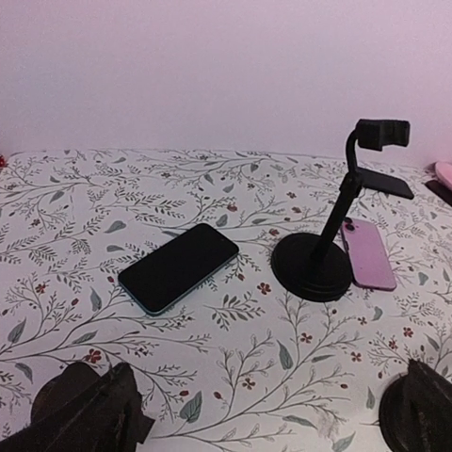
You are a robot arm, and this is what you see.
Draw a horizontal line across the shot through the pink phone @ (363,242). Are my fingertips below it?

Yes.

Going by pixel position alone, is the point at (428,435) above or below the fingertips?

The point at (428,435) appears below the fingertips in the picture.

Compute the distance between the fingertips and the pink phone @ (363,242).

Close to 41.7 centimeters.

